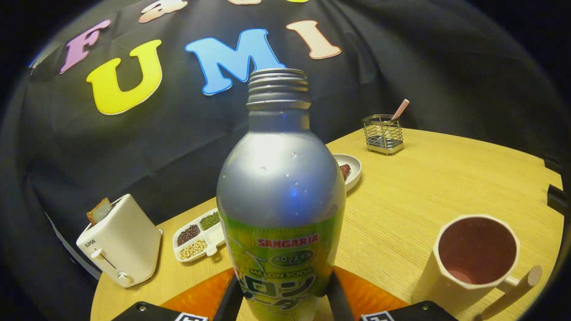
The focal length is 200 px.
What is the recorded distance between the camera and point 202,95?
2.093ft

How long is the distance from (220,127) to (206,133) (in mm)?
56

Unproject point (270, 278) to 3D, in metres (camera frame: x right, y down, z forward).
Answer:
(-0.008, 0.066, 0.084)

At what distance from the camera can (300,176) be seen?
0.08m

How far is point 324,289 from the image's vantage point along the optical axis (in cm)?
10.4

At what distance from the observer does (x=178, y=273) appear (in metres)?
0.28

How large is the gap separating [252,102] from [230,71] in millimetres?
713

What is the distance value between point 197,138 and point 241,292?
623 mm

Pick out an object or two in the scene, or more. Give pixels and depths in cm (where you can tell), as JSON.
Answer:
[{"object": "bottle", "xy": [281, 206], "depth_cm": 7.4}, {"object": "cup", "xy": [471, 262]}, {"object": "desk", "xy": [421, 188], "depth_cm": 31.5}, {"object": "white toaster", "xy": [122, 246], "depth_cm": 24.5}, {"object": "wire holder", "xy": [384, 135]}, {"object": "small plate", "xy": [349, 170], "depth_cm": 44.3}]

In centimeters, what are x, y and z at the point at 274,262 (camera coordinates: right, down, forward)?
(-0.5, 5.2, 8.0)

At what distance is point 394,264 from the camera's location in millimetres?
191

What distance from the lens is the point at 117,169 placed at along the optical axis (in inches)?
20.11

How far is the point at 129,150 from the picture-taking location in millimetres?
529

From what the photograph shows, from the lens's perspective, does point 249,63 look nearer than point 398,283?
No

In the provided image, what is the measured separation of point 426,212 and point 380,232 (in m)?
0.09

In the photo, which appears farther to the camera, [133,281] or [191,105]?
[191,105]

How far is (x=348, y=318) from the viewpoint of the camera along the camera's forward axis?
62mm

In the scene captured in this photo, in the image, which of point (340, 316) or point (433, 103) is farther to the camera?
point (433, 103)
